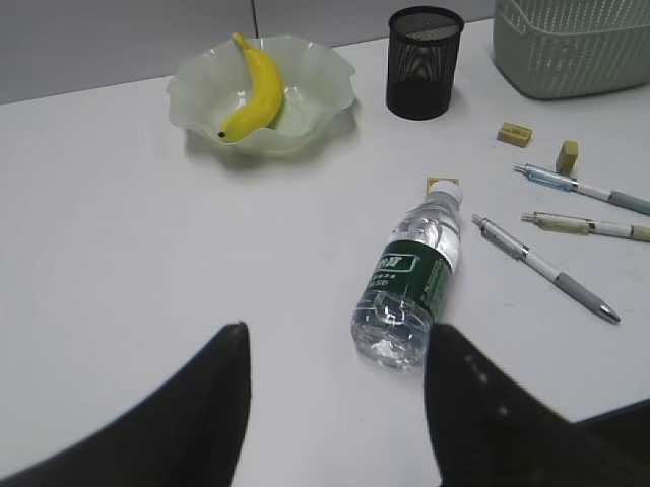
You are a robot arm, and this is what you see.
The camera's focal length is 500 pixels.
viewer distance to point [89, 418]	0.366 meters.
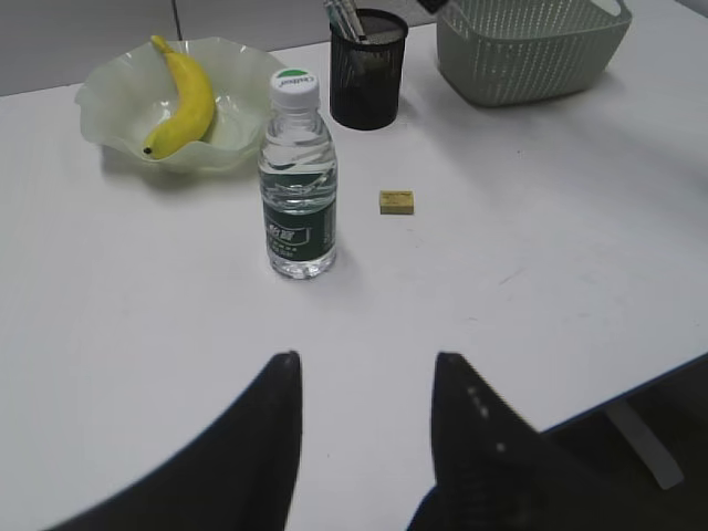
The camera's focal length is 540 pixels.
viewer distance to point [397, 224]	0.511 meters.
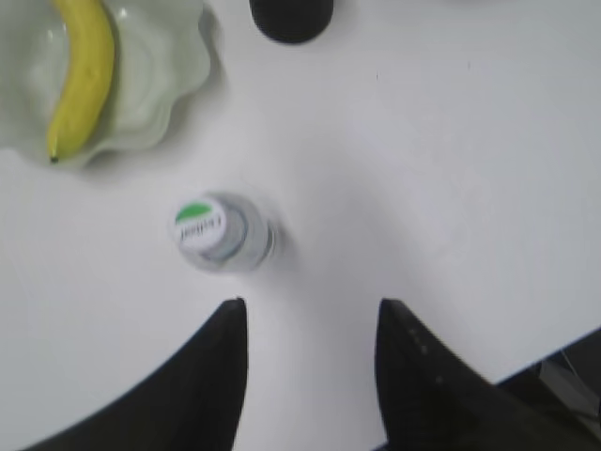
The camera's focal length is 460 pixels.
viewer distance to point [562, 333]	0.399 meters.
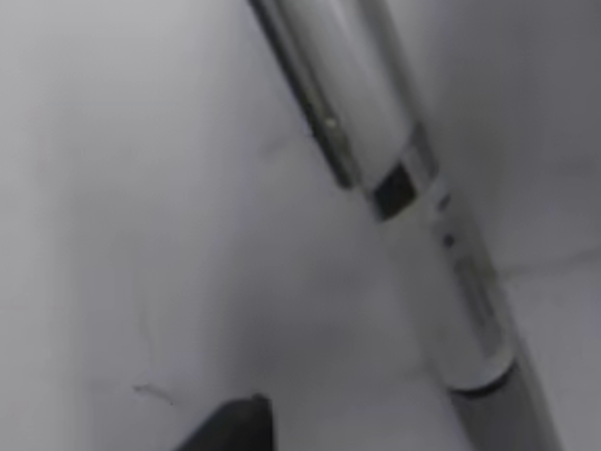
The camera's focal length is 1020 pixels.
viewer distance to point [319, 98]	0.140 meters.
